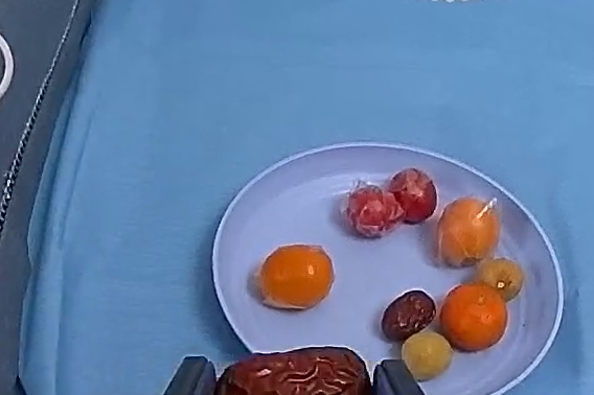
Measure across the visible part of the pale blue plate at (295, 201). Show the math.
Actual span ≈ 19.7 cm
Opposite edges: (224, 215), (559, 319)
Span in the image = sqrt((559 - 224)^2 + (319 - 215)^2) = 351 px
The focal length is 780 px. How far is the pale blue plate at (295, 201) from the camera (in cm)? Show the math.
Distance from the camera = focal length * actual span / span in the image = 780 * 19.7 / 351 = 43.8 cm
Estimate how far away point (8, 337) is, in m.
0.367
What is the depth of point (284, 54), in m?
0.595
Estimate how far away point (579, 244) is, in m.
0.468
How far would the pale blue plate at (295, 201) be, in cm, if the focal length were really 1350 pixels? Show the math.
Distance from the camera = focal length * actual span / span in the image = 1350 * 19.7 / 351 = 75.8 cm
